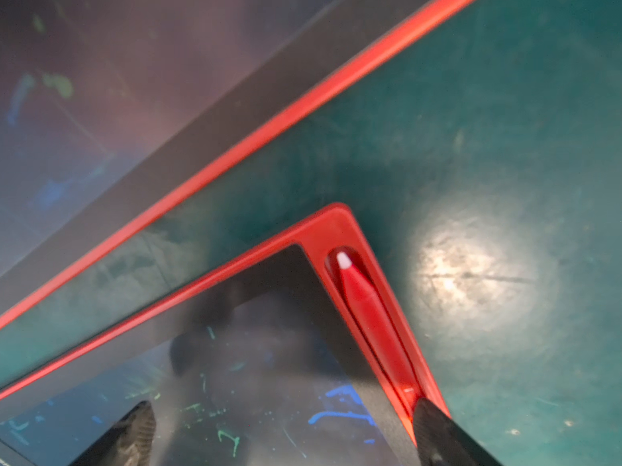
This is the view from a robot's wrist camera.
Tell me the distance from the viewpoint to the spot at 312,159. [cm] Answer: 6.6 centimetres
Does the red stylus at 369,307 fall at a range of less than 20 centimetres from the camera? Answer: Yes
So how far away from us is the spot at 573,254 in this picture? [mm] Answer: 75 millimetres
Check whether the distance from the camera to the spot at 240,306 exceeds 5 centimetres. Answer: Yes
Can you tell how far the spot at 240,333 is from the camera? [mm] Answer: 84 millimetres
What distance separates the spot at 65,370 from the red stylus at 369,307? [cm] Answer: 11.9 centimetres
